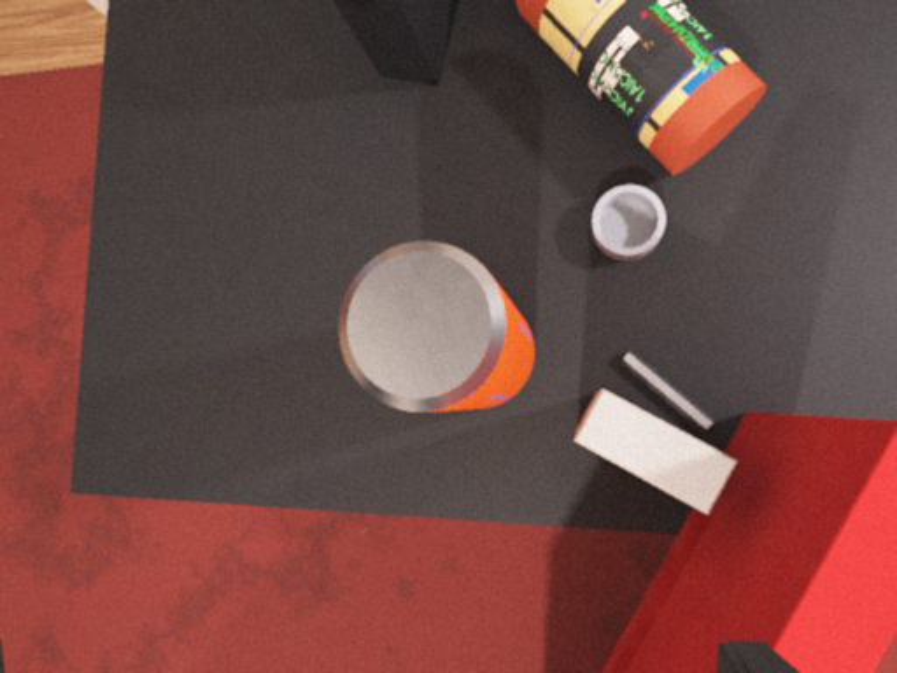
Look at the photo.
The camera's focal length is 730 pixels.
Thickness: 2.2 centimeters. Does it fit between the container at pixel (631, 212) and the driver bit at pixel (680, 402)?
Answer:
yep
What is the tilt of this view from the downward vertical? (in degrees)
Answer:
12 deg
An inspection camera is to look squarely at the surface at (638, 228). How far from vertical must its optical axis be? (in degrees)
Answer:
0 deg
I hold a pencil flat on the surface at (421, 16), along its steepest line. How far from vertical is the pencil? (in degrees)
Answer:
0 deg
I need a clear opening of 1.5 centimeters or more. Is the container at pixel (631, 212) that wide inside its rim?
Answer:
yep
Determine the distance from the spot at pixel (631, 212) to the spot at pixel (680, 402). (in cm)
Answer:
9.0 centimeters
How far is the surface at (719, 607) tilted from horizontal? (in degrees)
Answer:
90 deg
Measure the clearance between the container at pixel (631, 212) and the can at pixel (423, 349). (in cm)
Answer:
4.9 centimeters
